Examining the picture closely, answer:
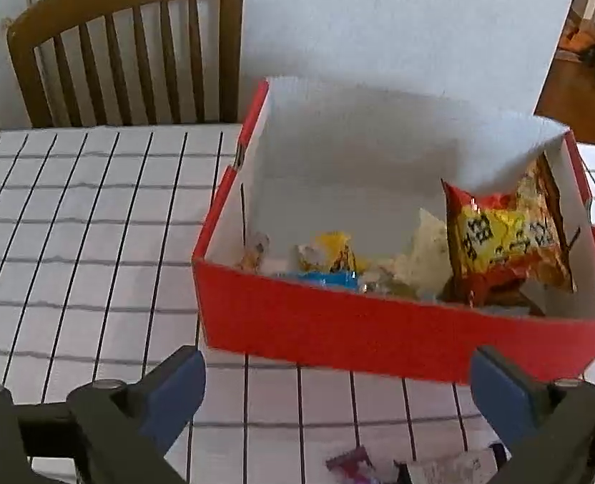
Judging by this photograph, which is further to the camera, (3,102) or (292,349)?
(3,102)

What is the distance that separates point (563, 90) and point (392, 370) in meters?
2.250

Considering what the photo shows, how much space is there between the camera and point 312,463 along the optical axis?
333 millimetres

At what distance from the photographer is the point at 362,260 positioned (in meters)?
0.442

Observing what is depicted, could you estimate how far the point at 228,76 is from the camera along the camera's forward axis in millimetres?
1045

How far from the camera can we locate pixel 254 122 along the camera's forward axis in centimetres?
40.6

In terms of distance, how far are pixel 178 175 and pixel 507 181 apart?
31.6 centimetres

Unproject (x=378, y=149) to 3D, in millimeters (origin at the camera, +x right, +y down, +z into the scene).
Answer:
(73, -84, 476)

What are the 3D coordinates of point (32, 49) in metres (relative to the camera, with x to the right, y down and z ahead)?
(-0.444, -0.311, 0.769)

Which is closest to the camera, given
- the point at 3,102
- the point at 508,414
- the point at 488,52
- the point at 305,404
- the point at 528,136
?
the point at 508,414

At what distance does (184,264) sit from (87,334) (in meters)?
0.101

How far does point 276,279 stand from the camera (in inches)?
11.83

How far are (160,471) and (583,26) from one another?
124.32 inches

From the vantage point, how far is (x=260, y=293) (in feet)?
1.029

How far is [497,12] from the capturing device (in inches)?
44.11

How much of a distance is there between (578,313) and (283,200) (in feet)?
0.904

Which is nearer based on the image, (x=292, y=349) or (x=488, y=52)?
(x=292, y=349)

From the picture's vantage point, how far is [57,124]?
3.077 ft

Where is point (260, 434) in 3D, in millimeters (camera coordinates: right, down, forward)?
(-26, 130, 345)

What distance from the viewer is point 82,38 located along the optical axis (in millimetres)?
846

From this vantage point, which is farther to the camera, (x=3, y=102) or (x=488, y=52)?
(x=488, y=52)

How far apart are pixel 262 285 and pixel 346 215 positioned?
0.194 meters

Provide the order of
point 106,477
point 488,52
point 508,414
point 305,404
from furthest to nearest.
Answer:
1. point 488,52
2. point 305,404
3. point 508,414
4. point 106,477
